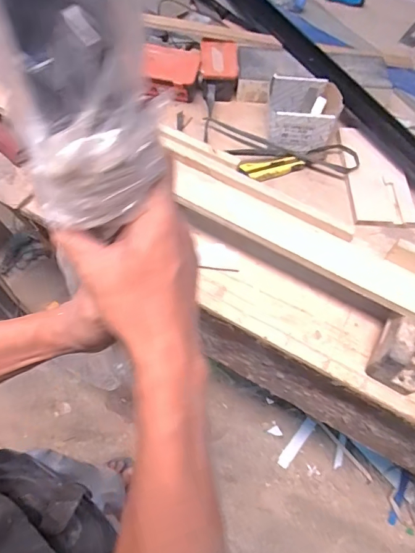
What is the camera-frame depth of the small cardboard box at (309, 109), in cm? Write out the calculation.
Edge pixels: (305, 77), (305, 153)
Actual size across the line of sight ≈ 15.6 cm
Size in pixels = 153 - 77 = 76 px
Focal length ≈ 400 px
Distance from the camera = focal length · actual size / size in pixels = 400 · 15.6 / 76 = 82.1 cm
